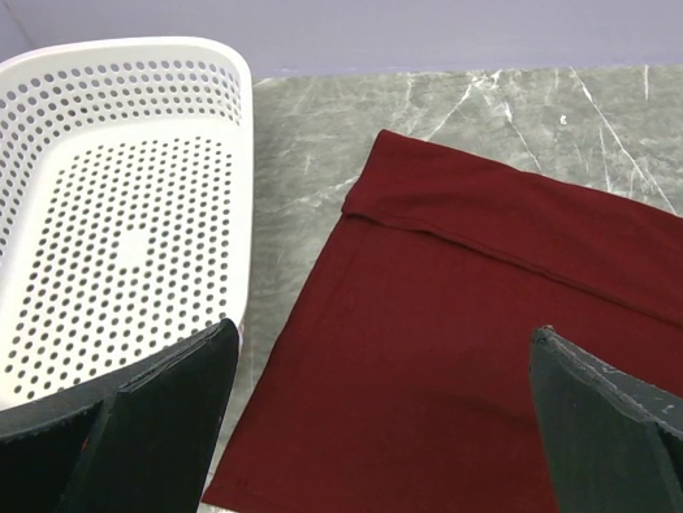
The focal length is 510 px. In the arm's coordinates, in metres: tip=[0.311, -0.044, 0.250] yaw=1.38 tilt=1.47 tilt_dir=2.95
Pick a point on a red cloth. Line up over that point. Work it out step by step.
Red cloth: pixel (384, 440)
Spot straight below the gripper: (383, 497)
Gap right in the image ≈ -0.001 m
Gap up in the image ≈ 0.038 m
Image right, in the arm's axes = (cos(yaw), sin(yaw)) = (cos(1.38), sin(1.38)) = (0.190, 0.982)
Image up, in the arm's axes = (-sin(yaw), cos(yaw)) = (-0.982, 0.190)
Move = gap right × image right + gap up × image up = -0.001 × (0.190, 0.982) + 0.038 × (-0.982, 0.190) = (-0.038, 0.006) m
New position = tip + move = (0.311, -0.044) + (-0.038, 0.006) = (0.273, -0.038) m
Length of the move = √((-0.038)² + 0.006²) = 0.038 m
Already lined up (within 0.02 m)? 0.038 ≥ 0.02, so no
